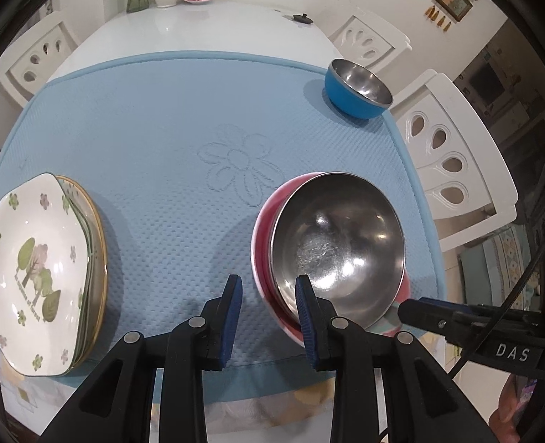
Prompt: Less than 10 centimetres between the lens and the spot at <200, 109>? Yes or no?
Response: No.

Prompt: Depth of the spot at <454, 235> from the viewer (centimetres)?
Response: Approximately 33.5 centimetres.

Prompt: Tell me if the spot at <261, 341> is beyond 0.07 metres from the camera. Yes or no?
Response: Yes.

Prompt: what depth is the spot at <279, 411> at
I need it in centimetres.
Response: Approximately 14.5 centimetres.

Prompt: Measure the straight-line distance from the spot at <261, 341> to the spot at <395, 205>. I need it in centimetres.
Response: Approximately 24.3 centimetres.

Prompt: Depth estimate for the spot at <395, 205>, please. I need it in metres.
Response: Approximately 0.270 metres.

